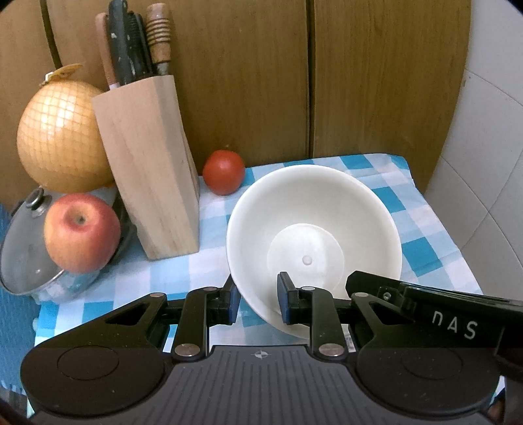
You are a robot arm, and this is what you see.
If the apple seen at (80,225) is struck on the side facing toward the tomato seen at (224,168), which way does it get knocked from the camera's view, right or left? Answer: left
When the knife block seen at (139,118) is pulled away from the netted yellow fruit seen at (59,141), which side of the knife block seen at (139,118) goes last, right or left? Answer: left
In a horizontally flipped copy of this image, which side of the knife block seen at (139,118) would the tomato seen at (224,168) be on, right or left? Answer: left
